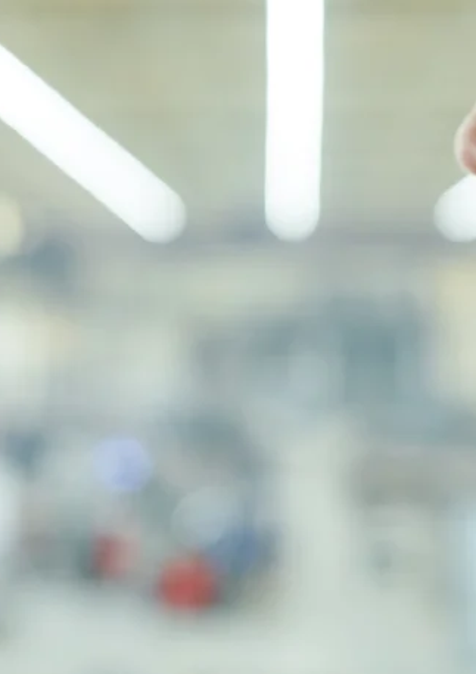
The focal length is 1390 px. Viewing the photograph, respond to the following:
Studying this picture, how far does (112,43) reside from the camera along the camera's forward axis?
10912 mm

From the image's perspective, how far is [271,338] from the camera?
1040 inches

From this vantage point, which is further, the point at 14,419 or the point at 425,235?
the point at 425,235

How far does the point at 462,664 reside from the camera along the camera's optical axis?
29.0 feet

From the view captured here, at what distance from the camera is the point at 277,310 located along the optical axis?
87.0 feet

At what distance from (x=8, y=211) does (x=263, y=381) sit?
6.85 meters

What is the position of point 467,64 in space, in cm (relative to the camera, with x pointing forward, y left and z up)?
(1182, -196, 232)

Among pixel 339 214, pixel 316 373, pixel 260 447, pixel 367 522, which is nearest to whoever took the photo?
pixel 367 522

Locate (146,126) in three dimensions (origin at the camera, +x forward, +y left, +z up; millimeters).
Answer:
(14718, 971, 2238)

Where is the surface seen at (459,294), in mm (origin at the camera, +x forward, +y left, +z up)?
(24540, -3907, 755)

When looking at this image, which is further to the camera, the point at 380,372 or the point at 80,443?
the point at 380,372

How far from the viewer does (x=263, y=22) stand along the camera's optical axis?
1007 centimetres

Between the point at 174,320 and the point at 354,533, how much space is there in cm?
1292

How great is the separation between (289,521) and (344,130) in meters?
4.39

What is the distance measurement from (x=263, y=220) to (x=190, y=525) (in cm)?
1150

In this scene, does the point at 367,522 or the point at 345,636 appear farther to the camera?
the point at 367,522

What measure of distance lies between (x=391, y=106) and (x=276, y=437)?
12024mm

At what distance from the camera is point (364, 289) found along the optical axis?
23590 mm

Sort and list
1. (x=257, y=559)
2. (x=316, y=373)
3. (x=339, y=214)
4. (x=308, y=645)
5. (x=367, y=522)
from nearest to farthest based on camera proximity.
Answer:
(x=308, y=645) < (x=257, y=559) < (x=367, y=522) < (x=339, y=214) < (x=316, y=373)

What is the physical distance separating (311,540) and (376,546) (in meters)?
1.10

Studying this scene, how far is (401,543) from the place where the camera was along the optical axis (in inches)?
518

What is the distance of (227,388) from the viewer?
26739 millimetres

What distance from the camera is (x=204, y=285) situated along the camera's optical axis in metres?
27.0
